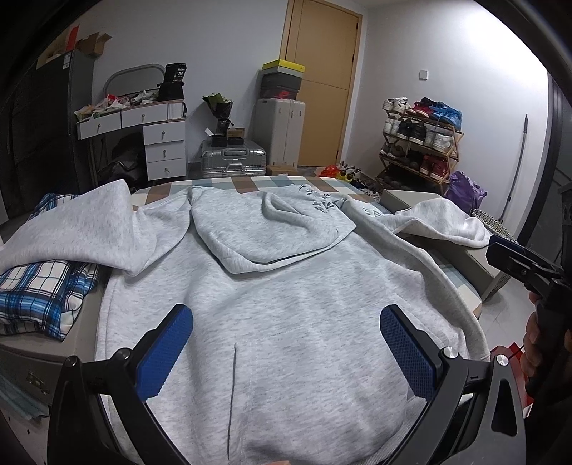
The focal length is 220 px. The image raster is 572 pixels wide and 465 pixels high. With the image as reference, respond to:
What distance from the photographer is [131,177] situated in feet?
4.400

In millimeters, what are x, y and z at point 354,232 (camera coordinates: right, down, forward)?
(129, -32, 418)

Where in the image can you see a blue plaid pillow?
[39, 290]

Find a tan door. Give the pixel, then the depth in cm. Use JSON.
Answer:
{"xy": [321, 82], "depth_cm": 181.2}

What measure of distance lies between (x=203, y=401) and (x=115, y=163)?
183.6 cm

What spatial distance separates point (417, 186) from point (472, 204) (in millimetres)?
536

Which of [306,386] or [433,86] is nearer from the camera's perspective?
[306,386]

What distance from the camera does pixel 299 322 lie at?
0.213m

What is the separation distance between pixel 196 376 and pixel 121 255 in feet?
0.553

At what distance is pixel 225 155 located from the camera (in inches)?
53.20

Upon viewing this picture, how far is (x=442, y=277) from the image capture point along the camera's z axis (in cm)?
27.0

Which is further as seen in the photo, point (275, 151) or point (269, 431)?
point (275, 151)

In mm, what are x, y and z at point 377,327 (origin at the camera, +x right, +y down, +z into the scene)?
(103, 90, 229)

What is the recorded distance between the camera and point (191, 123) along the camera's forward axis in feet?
5.239

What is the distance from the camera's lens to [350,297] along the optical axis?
25.6cm

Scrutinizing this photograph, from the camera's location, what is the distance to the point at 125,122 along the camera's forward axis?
105.0cm

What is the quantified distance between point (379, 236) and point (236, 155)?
127.7cm

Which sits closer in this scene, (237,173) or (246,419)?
(246,419)

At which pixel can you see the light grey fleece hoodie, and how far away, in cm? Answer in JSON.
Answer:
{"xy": [286, 304], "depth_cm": 22.5}

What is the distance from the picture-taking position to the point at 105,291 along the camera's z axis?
0.632 ft

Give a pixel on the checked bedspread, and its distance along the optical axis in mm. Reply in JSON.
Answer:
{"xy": [250, 183], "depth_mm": 587}
